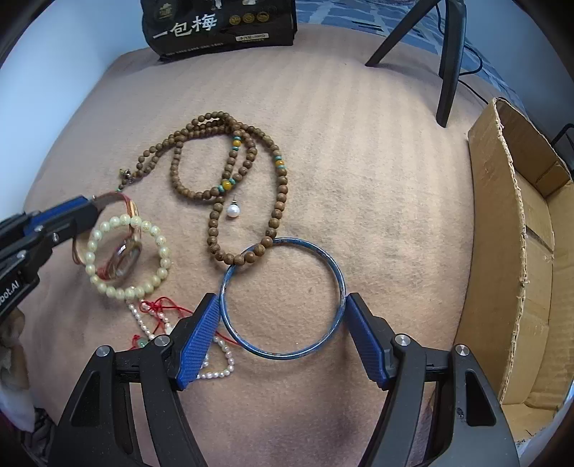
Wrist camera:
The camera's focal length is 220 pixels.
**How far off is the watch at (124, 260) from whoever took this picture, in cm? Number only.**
12

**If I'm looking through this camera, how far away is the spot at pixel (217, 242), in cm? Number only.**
14

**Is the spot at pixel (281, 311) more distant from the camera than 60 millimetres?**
yes

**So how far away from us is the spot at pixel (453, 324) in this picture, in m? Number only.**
0.11

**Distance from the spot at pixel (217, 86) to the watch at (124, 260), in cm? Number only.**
20

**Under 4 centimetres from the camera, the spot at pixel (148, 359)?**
no

